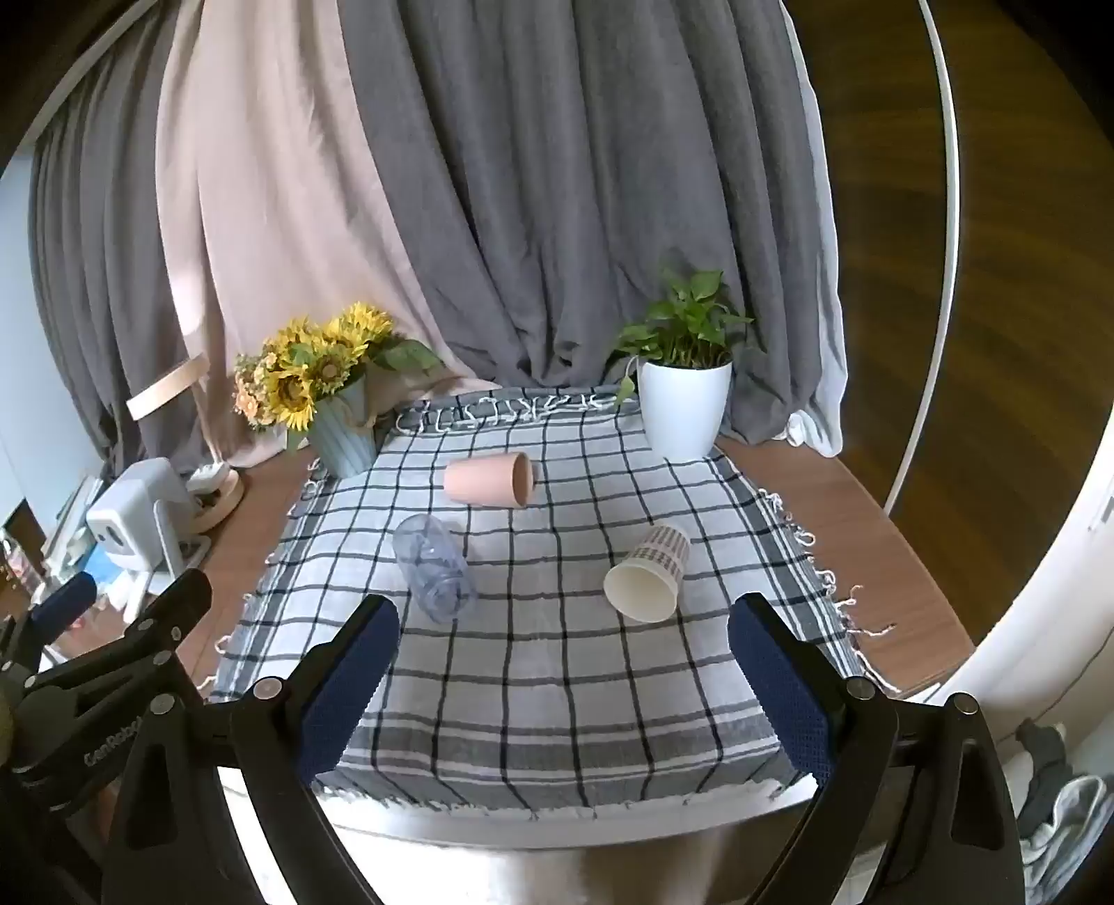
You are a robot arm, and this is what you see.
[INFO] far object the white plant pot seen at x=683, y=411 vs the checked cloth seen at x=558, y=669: white plant pot
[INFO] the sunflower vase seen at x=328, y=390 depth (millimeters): 512
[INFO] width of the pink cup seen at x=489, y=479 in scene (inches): 2.6
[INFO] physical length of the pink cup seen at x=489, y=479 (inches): 4.9
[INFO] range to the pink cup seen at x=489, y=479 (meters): 0.540
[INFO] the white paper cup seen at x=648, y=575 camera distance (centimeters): 38.3
